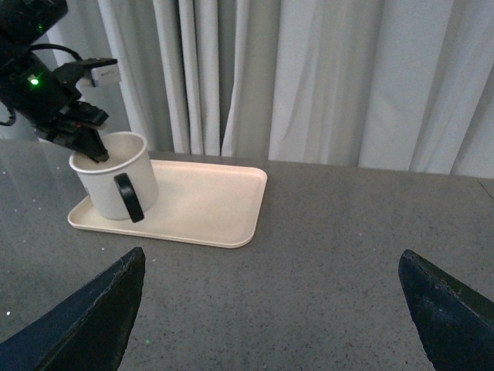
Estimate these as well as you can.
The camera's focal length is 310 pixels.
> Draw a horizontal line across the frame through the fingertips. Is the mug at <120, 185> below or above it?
The mug at <120, 185> appears above the fingertips in the frame.
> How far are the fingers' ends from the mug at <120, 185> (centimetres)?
Something like 36.4 cm.
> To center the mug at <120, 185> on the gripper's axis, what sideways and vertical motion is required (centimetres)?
It's 18.1 cm left and 13.5 cm down in the gripper's frame.
